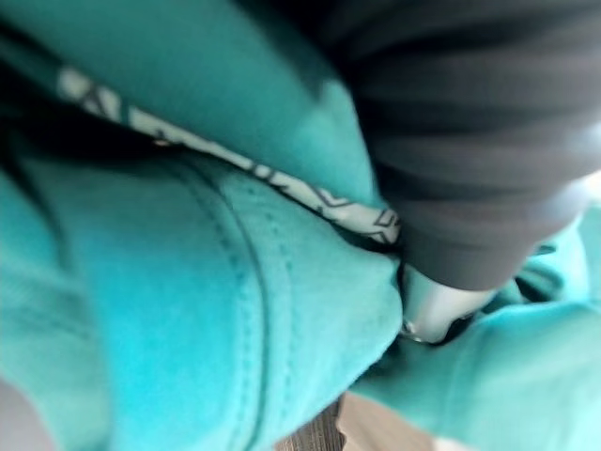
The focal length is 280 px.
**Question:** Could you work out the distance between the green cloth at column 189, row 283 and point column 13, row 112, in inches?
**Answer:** 2.2 inches

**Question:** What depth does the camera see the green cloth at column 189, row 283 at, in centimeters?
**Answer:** 6.3 centimeters

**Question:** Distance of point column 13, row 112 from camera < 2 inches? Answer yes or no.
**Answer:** no

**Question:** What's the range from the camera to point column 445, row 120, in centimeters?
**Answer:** 6.4 centimeters

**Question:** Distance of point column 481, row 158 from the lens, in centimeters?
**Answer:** 6.6 centimeters

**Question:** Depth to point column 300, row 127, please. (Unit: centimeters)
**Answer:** 6.6 centimeters

